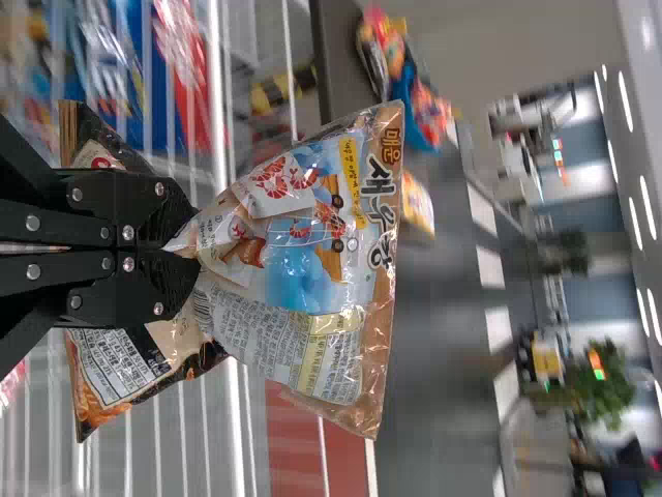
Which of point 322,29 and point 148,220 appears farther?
point 322,29

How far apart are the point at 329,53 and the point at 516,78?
3.501 feet

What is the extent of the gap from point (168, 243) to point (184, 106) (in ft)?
0.987

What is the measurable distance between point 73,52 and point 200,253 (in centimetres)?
32.8

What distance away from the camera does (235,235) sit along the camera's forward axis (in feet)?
0.542

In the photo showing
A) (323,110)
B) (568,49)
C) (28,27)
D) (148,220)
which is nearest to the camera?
(148,220)

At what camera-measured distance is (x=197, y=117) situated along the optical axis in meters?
0.419

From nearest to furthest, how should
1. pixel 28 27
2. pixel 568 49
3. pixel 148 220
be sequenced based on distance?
pixel 148 220
pixel 28 27
pixel 568 49

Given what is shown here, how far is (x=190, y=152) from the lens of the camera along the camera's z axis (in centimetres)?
41.6

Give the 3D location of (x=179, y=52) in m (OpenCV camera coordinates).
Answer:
(-0.158, -0.197, 0.409)

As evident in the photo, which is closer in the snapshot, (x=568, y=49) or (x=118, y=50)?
(x=118, y=50)

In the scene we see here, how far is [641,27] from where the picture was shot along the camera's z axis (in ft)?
0.721

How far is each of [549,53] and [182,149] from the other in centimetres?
170.6

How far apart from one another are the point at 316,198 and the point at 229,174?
28.5cm

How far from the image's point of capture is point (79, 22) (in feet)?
1.204

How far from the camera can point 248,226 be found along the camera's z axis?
165 millimetres

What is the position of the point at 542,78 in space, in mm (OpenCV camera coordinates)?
(895, -728, 1749)

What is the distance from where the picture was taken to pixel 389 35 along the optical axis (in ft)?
4.233

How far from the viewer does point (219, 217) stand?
0.165 metres

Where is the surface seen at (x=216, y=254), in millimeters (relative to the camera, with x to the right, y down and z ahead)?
(-48, 3, 166)

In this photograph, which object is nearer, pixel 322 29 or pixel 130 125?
pixel 130 125

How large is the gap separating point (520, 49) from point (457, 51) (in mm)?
245

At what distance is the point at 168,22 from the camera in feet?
1.324
